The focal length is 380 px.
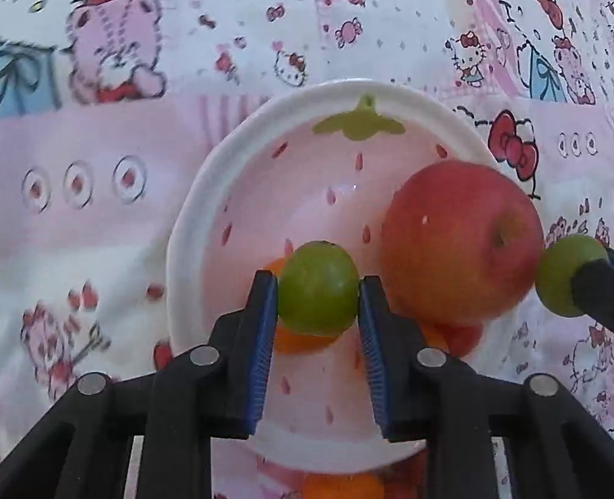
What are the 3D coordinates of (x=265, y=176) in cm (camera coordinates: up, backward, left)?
(3.2, -16.6, 1.8)

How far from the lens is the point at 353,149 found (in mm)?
184

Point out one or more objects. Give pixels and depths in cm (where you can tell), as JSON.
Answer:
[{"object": "orange", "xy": [299, 340]}, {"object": "Hello Kitty bedspread", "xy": [69, 165], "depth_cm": 13.1}, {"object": "green fruit", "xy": [318, 285], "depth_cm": 12.7}, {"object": "large red apple", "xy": [461, 242], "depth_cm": 14.1}]

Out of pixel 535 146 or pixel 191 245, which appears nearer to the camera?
pixel 191 245

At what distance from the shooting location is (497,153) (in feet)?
0.67

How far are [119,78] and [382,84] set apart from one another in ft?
0.40

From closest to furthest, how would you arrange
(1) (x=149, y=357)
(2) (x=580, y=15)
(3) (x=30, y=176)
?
1. (3) (x=30, y=176)
2. (1) (x=149, y=357)
3. (2) (x=580, y=15)

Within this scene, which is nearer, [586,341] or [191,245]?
[191,245]

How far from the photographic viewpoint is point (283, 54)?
15.9cm

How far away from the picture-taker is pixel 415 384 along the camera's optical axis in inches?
3.18

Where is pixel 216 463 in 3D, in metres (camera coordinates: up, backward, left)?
(-0.109, -0.163, 0.045)

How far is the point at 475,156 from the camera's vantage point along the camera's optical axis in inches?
7.58

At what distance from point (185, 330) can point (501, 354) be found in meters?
0.18

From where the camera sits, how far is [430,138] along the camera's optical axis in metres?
0.19

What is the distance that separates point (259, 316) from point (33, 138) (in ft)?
0.39

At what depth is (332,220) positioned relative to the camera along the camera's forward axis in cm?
18.7

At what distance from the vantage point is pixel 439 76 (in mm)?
187

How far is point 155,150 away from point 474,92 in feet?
0.58
